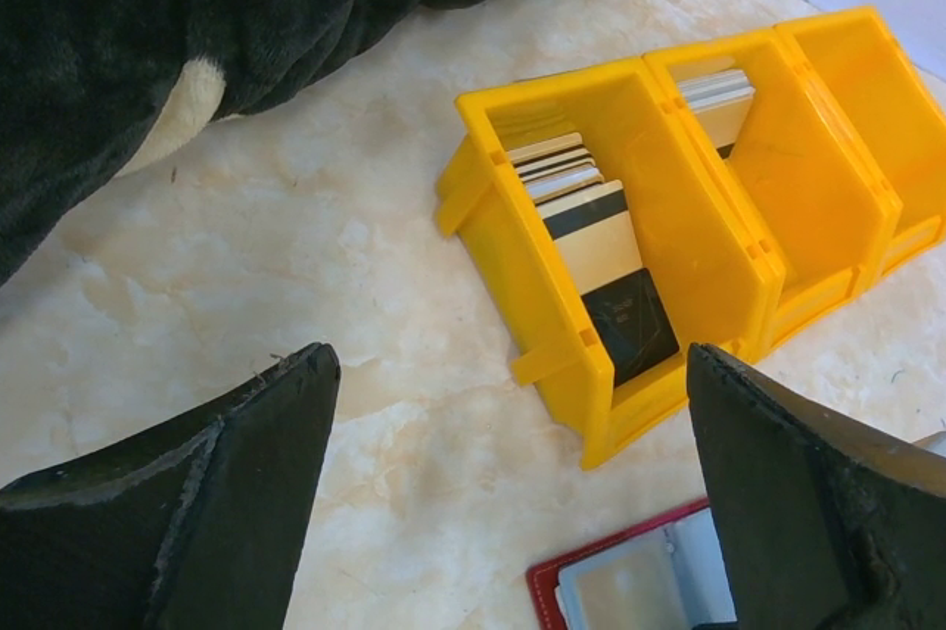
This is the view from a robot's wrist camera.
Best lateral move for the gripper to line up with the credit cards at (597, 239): right.
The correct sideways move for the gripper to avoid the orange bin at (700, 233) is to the left.
